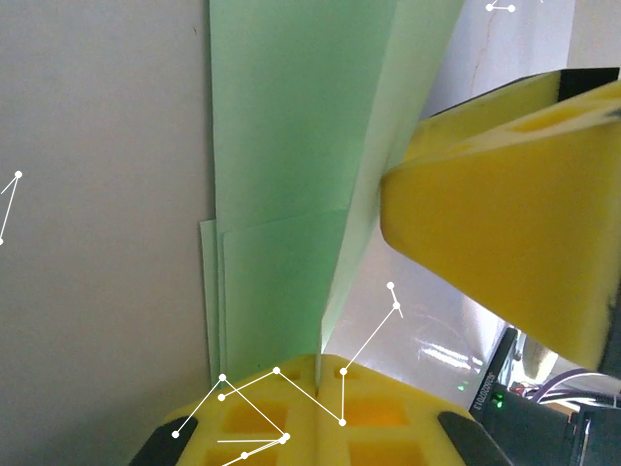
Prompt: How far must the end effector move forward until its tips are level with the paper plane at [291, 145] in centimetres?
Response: Roughly 3 centimetres.

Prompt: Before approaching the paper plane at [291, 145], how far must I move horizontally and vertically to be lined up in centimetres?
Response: 1 centimetre left and 5 centimetres up.

